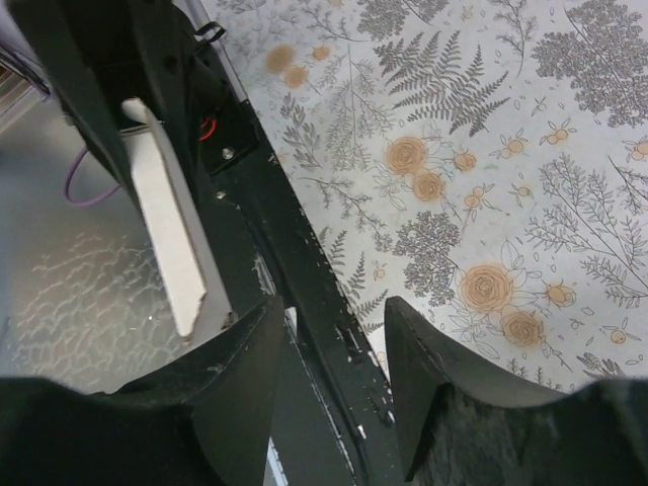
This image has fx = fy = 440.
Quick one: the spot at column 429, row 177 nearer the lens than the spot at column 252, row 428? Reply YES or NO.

NO

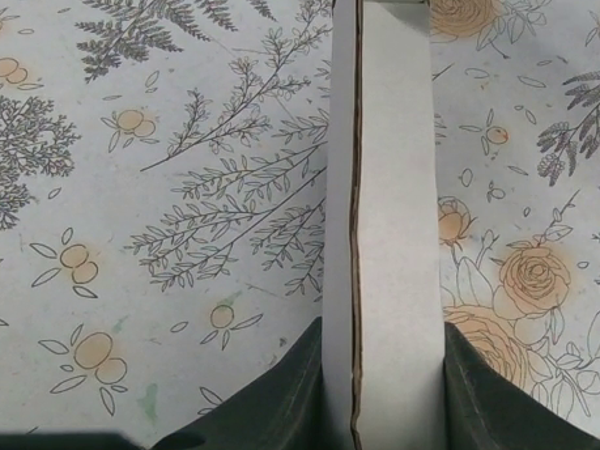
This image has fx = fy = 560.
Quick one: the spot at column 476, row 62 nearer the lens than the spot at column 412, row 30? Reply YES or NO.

NO

